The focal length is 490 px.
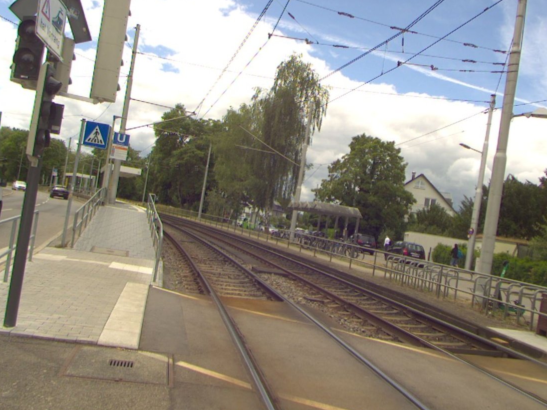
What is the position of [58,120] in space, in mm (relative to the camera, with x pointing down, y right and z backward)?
(-819, -2158, -4974)

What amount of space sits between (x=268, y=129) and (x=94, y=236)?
27.1m

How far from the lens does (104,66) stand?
5023mm

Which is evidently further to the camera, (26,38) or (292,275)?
(292,275)

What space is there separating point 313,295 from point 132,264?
4591 millimetres

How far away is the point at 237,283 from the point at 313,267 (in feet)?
24.6

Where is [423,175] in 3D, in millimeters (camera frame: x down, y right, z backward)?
(-3943, 20660, -67633)

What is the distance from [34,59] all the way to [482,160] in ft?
103

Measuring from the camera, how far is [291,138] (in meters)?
39.3

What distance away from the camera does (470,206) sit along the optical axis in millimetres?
46115

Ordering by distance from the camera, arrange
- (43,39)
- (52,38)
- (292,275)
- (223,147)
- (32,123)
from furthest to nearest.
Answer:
(223,147)
(292,275)
(32,123)
(52,38)
(43,39)

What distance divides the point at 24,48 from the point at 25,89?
409 mm

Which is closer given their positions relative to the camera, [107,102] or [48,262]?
[107,102]

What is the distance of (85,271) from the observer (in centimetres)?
915

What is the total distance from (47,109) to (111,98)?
0.66 meters

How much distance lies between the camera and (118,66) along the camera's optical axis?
5.05m

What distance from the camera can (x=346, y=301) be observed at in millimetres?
11288

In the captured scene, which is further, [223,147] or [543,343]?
[223,147]

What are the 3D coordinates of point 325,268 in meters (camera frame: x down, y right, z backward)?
(2.33, 1.98, -18.77)

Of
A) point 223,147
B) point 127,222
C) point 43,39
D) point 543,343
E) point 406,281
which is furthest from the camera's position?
point 223,147

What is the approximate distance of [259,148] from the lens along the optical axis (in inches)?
1582

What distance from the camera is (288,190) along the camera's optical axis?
40499 mm

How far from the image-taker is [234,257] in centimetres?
1886
